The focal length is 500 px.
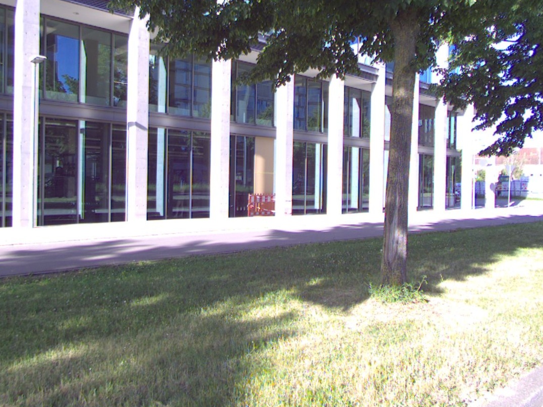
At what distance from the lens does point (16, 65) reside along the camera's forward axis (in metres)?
13.1

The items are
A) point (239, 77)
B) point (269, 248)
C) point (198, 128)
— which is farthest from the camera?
point (198, 128)

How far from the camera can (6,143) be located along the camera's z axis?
47.5ft

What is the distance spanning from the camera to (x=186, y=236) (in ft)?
41.0

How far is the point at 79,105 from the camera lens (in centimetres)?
1609

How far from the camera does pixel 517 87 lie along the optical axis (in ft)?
45.3

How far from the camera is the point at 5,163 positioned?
47.7 feet

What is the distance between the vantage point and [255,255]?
1024cm

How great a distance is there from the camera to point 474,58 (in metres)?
14.8

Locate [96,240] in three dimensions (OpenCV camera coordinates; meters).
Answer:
(-4.09, 0.83, 11.26)

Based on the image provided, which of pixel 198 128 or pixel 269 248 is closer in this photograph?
pixel 269 248

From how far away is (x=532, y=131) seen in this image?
15.0 m

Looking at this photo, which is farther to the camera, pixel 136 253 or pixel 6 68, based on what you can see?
pixel 6 68

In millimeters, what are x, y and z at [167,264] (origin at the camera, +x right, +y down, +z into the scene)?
(-1914, 1073, 9086)

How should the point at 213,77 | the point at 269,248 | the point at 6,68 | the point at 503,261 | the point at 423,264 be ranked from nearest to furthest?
the point at 423,264 → the point at 503,261 → the point at 269,248 → the point at 6,68 → the point at 213,77

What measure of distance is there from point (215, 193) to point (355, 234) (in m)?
6.02

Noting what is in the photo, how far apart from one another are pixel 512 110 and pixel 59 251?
12240 mm

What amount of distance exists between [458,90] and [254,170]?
976 cm

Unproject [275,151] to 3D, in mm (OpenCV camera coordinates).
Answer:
(130, -2356, 23798)

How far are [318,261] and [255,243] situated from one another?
2.95 metres

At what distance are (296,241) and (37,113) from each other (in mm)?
7943

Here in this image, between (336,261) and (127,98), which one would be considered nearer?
(336,261)

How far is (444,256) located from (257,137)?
13614 mm
